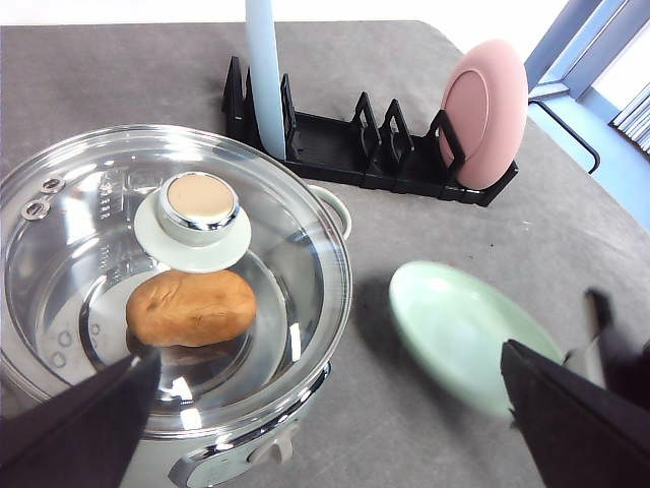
Distance from camera: which is greater, point (341,433) or point (164,286)? Reply in plain English.
In terms of distance to the camera, between point (341,433) and point (164,286) the larger belongs to point (341,433).
Guess how far point (178,86) is from the lens. Reply in plain English.
Point (178,86) lies at roughly 63.0 cm from the camera.
Please determine how far apart point (402,65) and point (341,433) are. Reply in plain English.
distance from point (402,65) to point (341,433) is roughly 72.1 cm
Estimate the distance from the camera to point (235,454). Reply in plain English.
Measured from the camera, point (235,454) is 28.3 cm away.
camera to point (204,340) distance pls
Reply in plain English.
Seen from the camera, point (204,340) lies at a depth of 35.6 cm.
Compute the depth difference, point (402,65) minus point (81,169). Reply in plain English.
The front-to-back separation from point (81,169) back to point (402,65) is 57.2 cm.
Say how far point (178,86) is from point (81,169). Reply in plain English.
Straight-line distance, point (178,86) to point (81,169): 33.9 cm.
